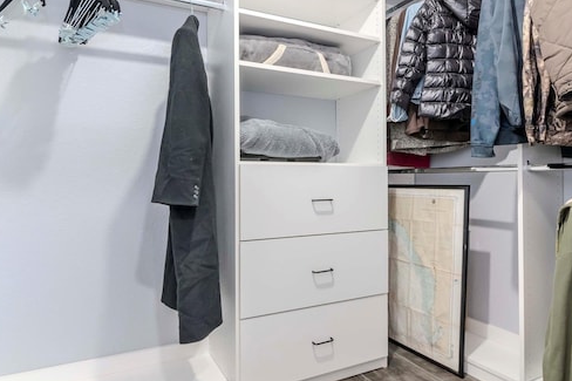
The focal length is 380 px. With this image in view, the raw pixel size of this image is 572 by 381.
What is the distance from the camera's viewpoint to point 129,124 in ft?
5.19

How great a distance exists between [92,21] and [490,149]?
148 cm

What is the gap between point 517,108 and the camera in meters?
1.29

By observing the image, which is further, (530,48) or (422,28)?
(422,28)

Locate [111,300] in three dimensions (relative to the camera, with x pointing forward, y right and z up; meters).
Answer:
(1.56, -0.73, -0.46)

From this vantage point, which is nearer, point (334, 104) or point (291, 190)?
point (291, 190)

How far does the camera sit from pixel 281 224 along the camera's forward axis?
4.74ft

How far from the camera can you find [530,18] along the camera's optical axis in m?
1.25

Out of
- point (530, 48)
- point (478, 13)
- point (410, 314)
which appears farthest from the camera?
point (410, 314)

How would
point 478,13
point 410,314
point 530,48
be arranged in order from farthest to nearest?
point 410,314 > point 478,13 > point 530,48

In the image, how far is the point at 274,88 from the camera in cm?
177

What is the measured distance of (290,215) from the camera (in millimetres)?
1457

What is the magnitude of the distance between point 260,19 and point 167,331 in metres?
1.37

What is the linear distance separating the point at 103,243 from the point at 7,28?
88 cm

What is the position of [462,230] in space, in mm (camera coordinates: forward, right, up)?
(1591, 745, -168)

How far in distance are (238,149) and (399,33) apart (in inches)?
39.0

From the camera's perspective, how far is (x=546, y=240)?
1469 mm

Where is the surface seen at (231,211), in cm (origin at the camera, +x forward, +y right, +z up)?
(141, -20, -8)

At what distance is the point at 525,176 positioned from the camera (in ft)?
4.68

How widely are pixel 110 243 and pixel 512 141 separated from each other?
1.61 metres

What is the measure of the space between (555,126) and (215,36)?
133 centimetres

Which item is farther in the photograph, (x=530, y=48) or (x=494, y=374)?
(x=494, y=374)

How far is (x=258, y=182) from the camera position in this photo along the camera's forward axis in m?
1.40
